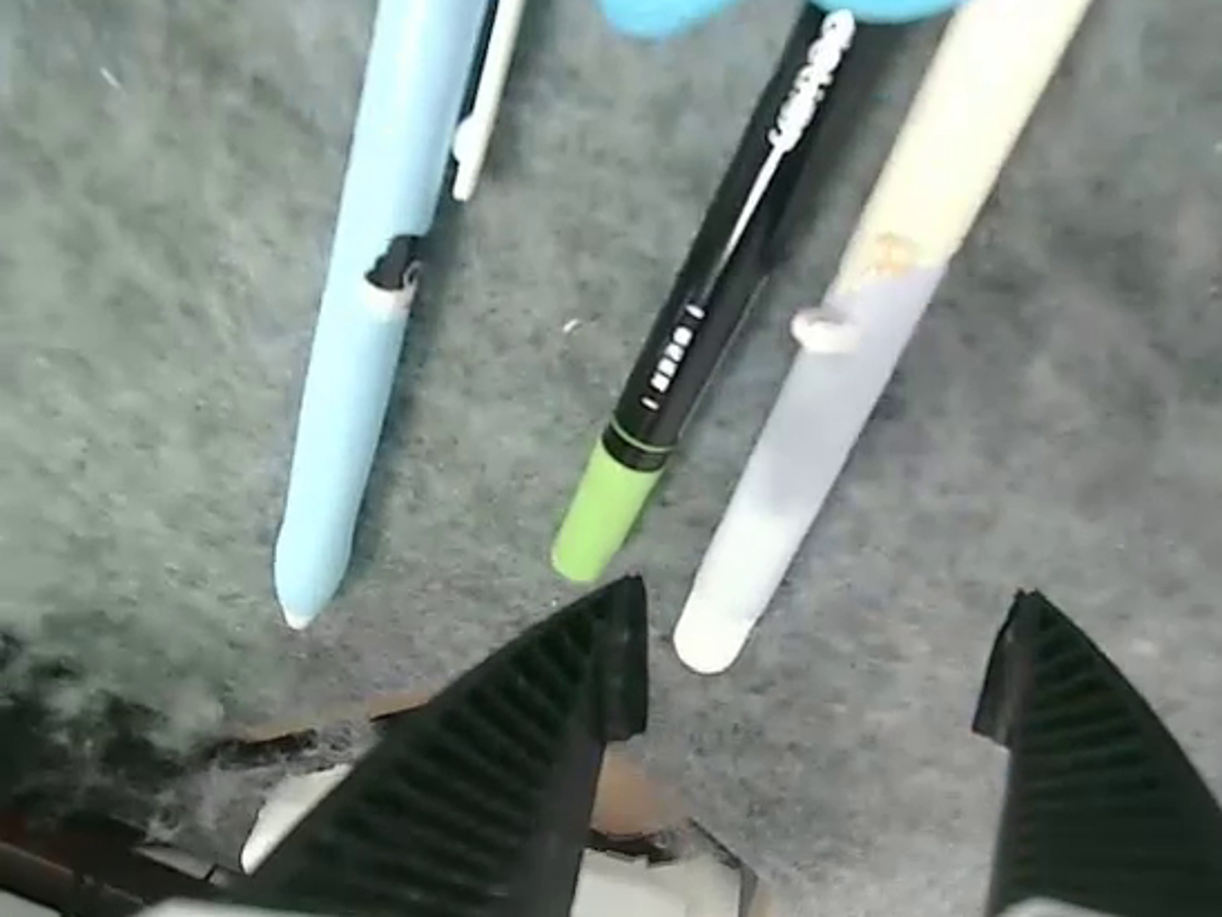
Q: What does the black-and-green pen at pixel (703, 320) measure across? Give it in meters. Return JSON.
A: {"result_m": 0.011}
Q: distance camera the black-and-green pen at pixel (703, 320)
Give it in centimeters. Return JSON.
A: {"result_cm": 13.9}
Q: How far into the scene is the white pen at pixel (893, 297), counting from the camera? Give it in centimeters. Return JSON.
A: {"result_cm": 13.5}
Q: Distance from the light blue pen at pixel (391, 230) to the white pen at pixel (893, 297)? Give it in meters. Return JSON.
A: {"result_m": 0.066}
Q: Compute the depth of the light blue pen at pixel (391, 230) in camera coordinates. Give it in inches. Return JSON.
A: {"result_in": 5.2}
